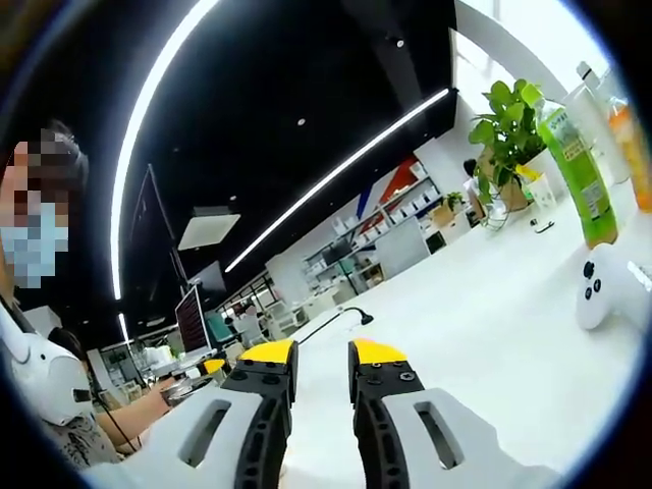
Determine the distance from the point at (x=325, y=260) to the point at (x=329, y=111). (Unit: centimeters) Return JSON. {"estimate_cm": 274}
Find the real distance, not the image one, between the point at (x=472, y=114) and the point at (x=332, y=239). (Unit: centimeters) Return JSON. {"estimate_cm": 442}
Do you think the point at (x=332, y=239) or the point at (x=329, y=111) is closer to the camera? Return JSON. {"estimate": "point at (x=329, y=111)"}
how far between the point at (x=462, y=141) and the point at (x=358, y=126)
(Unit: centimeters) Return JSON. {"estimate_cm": 285}
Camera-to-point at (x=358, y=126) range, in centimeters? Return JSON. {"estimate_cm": 324}
